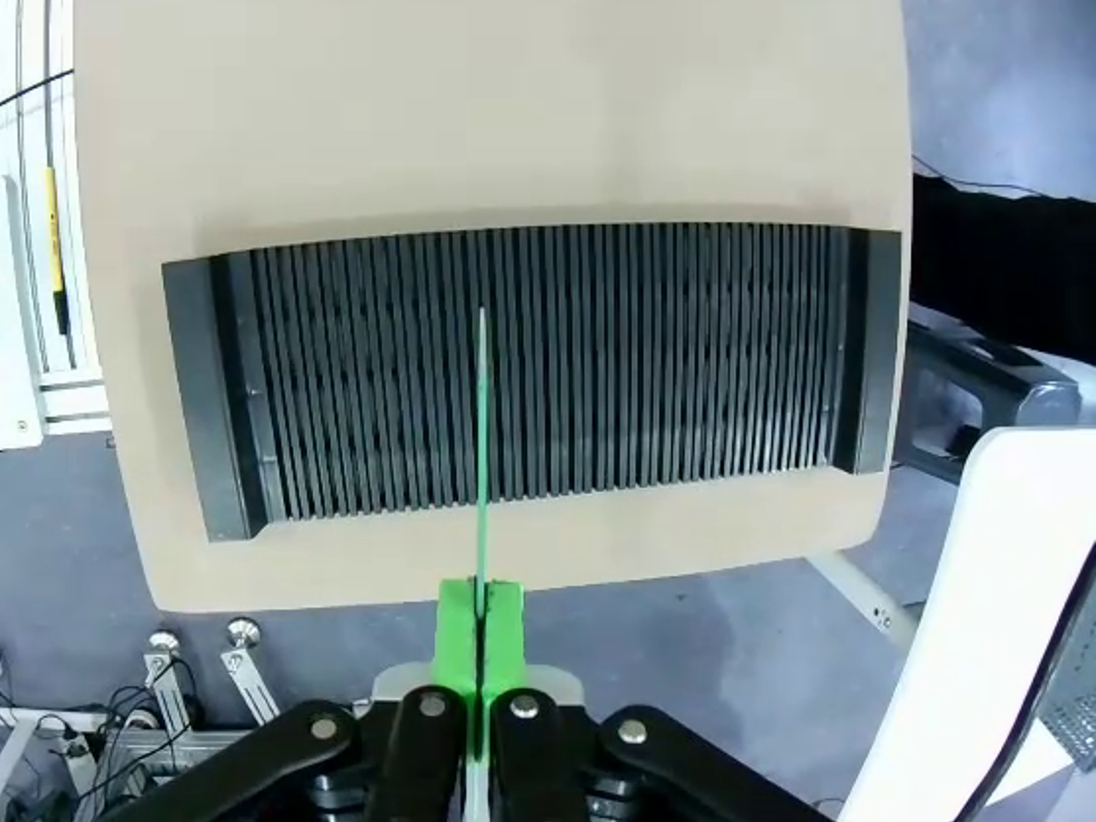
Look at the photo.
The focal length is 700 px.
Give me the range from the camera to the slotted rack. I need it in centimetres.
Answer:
44.5
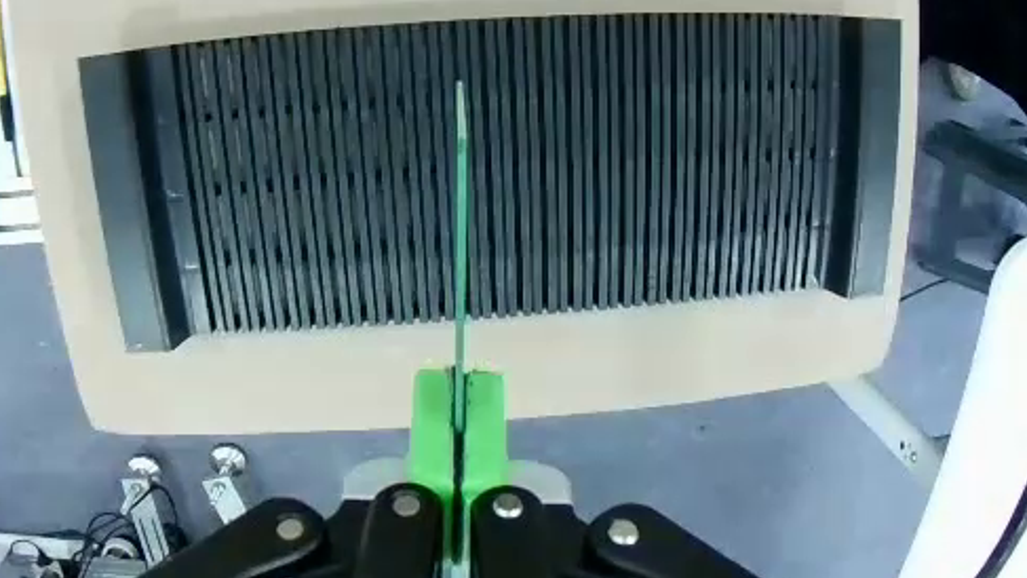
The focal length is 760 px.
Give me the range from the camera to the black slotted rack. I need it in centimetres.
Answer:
43.5
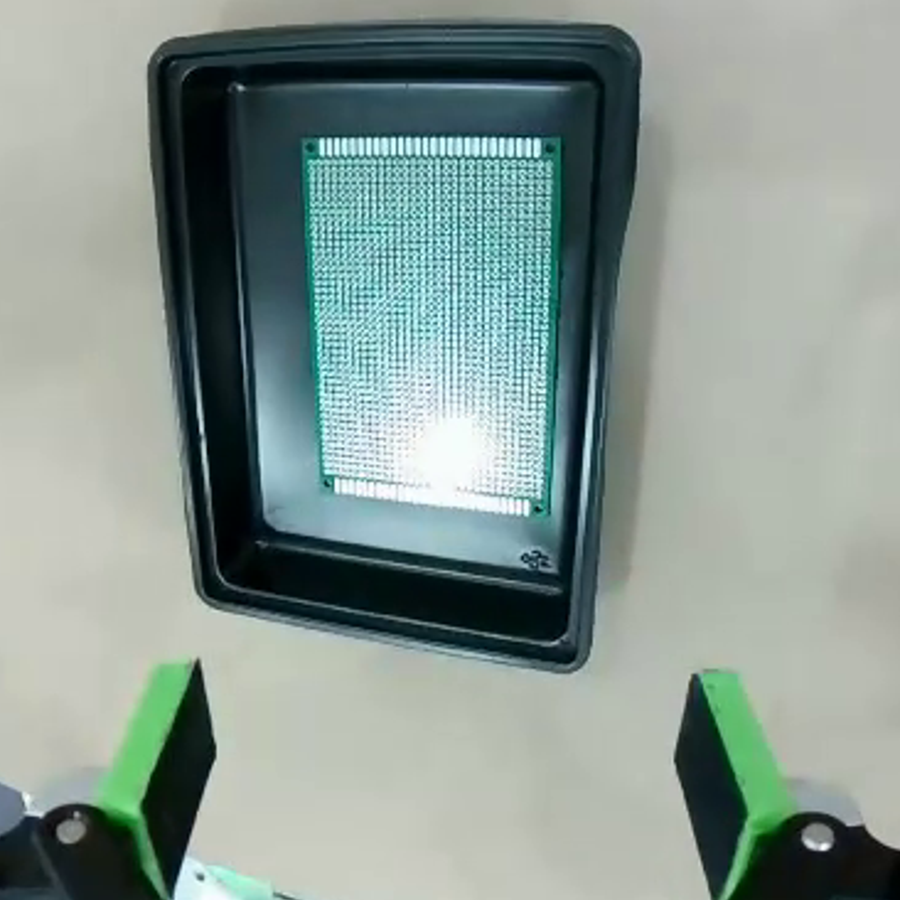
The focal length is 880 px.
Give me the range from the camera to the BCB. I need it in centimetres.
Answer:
27.1
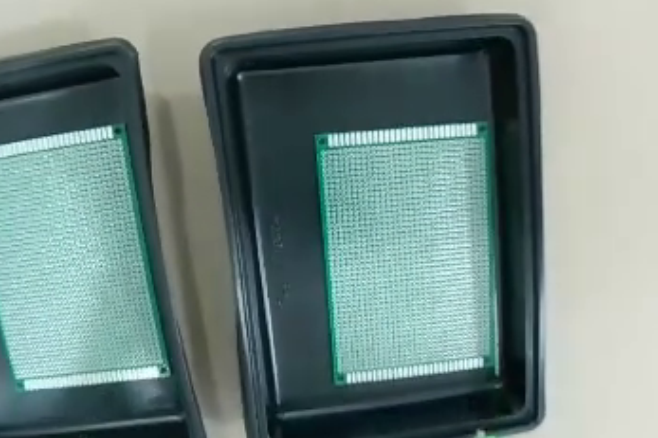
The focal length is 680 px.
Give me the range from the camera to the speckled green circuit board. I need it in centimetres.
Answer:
31.4
